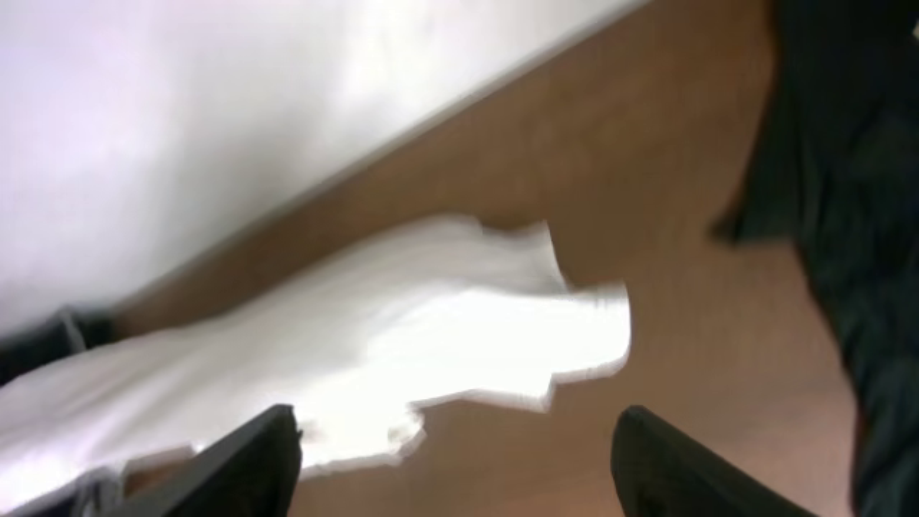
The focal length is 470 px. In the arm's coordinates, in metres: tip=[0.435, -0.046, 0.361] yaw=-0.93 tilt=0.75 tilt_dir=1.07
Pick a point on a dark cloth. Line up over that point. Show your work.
Dark cloth: at (830, 188)
Where the gripper would land: (601, 383)
Error right in the picture ≈ 0.196 m
Error up in the picture ≈ 0.159 m
Picture right, in the arm's axes = (cos(yaw), sin(yaw)) = (cos(-0.93), sin(-0.93)) = (0.598, -0.802)
Picture up, in the arm's axes = (-sin(yaw), cos(yaw)) = (0.802, 0.598)
Move = error right × picture right + error up × picture up = 0.196 × (0.598, -0.802) + 0.159 × (0.802, 0.598) = (0.245, -0.062) m
Target = tip + move = (0.435, -0.046) + (0.245, -0.062) = (0.680, -0.108) m
Distance to move = √(0.245² + (-0.062)²) = 0.253 m
Lined up to begin with (within 0.02 m)? 0.253 ≥ 0.02, so no
